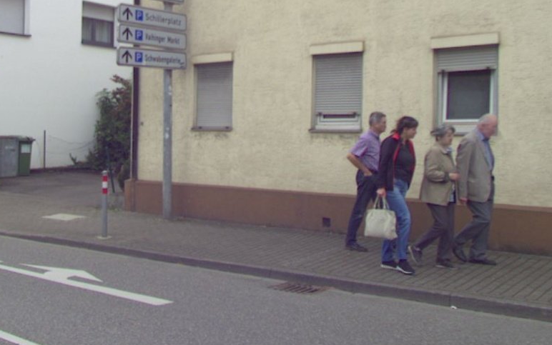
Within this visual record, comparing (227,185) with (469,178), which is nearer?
(469,178)

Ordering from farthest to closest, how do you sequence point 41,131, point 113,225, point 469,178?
point 41,131, point 113,225, point 469,178

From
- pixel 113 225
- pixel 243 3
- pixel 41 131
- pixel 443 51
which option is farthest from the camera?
pixel 41 131

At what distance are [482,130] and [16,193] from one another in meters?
10.2

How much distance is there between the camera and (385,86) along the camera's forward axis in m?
10.5

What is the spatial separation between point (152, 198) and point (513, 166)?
234 inches

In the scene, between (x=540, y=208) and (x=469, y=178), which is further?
(x=540, y=208)

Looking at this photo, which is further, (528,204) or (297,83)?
(297,83)

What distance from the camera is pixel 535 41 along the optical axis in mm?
9518

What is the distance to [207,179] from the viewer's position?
477 inches

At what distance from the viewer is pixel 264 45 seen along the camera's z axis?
11552 mm

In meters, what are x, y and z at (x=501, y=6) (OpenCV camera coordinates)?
(2.80, -2.08, 9.69)

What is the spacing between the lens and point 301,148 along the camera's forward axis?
11.2 m

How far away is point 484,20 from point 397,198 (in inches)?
116

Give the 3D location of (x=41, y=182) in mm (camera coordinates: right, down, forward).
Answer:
(-5701, 272, 16823)

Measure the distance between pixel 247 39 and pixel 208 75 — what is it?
988 mm

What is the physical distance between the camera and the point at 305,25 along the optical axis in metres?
11.1

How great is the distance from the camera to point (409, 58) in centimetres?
1033

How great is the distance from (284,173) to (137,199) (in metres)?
3.12

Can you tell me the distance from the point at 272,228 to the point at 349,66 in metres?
2.60

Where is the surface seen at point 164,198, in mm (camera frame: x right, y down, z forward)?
(-1984, 461, 12532)

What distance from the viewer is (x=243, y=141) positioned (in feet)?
38.6

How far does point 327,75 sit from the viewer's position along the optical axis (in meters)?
11.0
